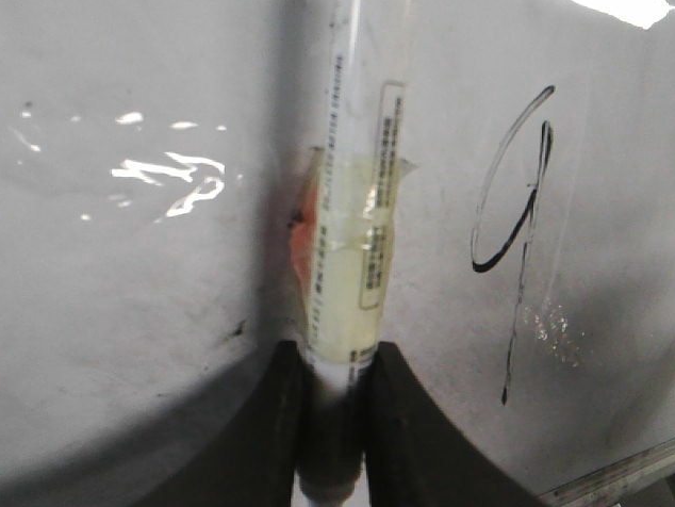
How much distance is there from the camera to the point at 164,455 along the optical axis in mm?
122

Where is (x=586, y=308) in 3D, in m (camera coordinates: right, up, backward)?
(0.098, -0.021, -0.210)

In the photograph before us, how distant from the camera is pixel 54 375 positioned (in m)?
0.105

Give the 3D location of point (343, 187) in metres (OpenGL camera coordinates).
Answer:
(0.001, 0.013, -0.103)

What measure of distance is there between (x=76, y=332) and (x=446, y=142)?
0.336ft

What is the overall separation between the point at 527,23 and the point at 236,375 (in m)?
0.126

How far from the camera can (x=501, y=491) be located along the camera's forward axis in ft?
0.219

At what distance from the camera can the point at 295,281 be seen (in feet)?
0.424

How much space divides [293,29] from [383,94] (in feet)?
0.092

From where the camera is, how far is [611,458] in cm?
25.7

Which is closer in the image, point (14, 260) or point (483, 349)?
point (14, 260)

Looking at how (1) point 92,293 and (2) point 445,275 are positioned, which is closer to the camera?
(1) point 92,293

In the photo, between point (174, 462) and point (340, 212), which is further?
point (174, 462)

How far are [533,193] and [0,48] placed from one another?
0.149 metres

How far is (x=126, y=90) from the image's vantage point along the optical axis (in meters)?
0.098

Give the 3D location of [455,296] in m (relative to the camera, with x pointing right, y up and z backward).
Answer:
(0.037, -0.013, -0.164)

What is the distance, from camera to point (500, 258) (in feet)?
0.563

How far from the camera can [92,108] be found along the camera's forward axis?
95mm

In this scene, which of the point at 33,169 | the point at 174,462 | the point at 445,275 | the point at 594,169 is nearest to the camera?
the point at 33,169

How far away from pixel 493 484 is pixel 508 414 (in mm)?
139

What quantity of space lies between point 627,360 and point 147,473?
21.1 centimetres

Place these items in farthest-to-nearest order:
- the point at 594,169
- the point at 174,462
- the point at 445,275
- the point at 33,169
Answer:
the point at 594,169
the point at 445,275
the point at 174,462
the point at 33,169

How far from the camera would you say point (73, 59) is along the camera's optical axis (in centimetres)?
9.2
